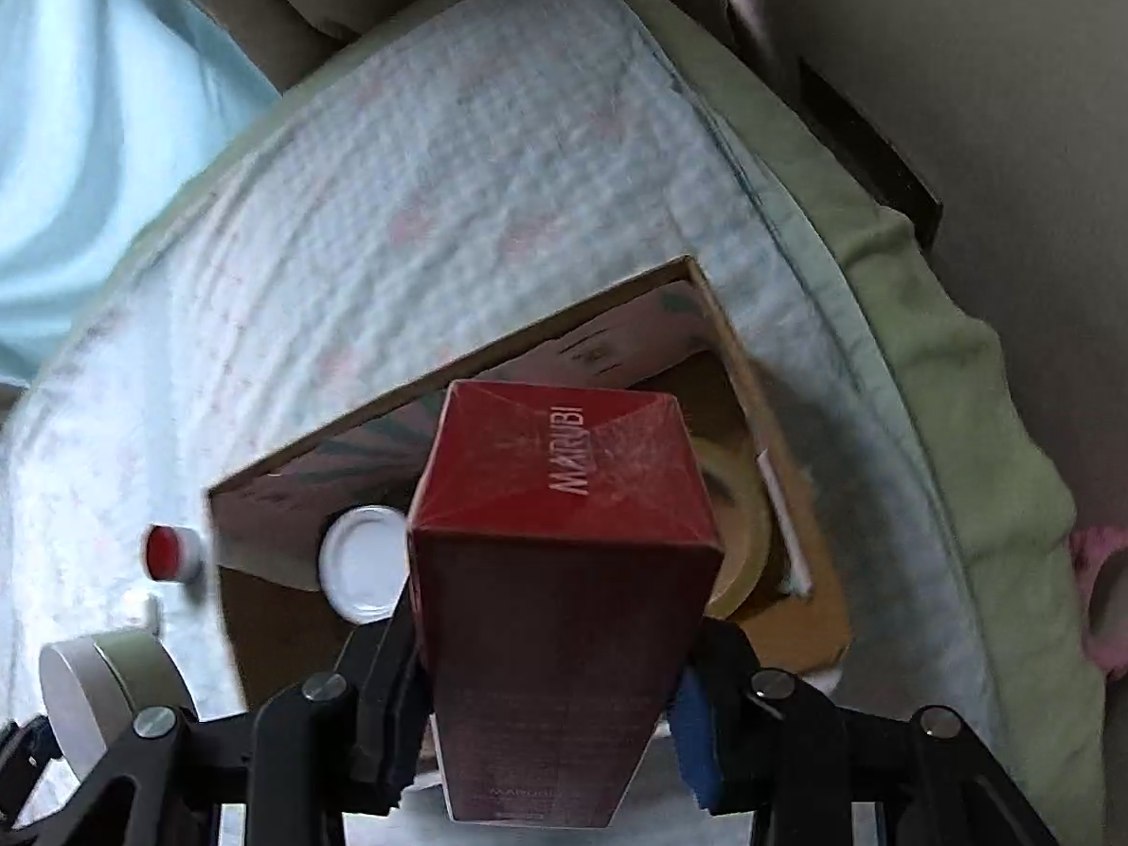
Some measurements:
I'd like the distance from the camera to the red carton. ~2.9 inches.
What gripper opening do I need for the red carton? ~1.6 inches.
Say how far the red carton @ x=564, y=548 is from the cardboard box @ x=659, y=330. ~8.3 inches.
